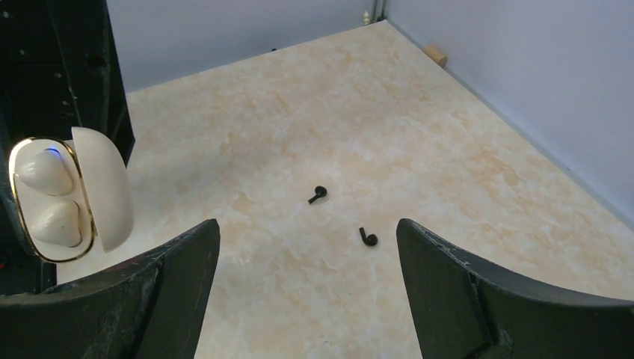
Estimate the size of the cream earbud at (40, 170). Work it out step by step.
Real size ≈ 1.6 cm
Edge pixels: (34, 156), (52, 195)
Apparent size = sqrt((52 - 34)^2 + (195 - 156)^2) = 43 px
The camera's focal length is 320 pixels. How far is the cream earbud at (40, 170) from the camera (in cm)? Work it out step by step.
Distance = focal length * real size / apparent size = 320 * 1.6 / 43 = 11.9 cm
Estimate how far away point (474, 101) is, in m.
0.58
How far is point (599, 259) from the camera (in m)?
0.41
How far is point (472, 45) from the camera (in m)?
0.60
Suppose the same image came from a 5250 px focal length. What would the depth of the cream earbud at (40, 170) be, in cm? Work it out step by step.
Distance = focal length * real size / apparent size = 5250 * 1.6 / 43 = 195.3 cm
